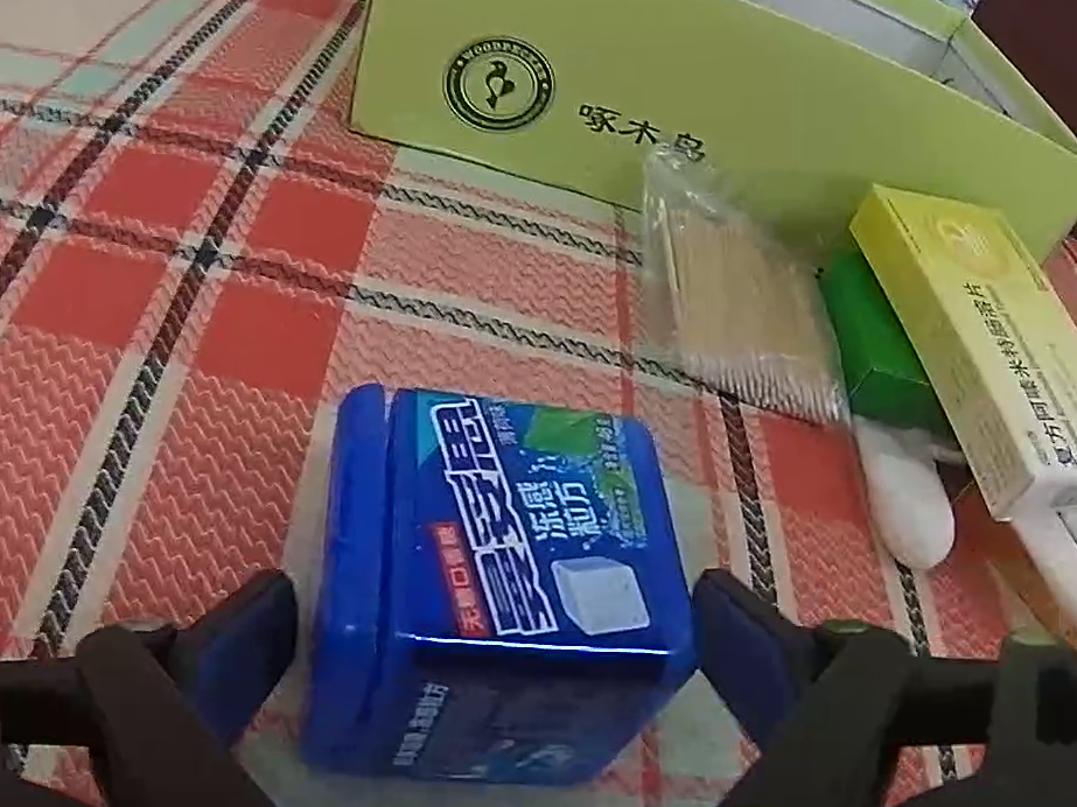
Query: What's the actual width across the blue gum container?
Result: 2.1 inches
Query: How much distance separates the camera from the blue gum container?
Result: 4.5 inches
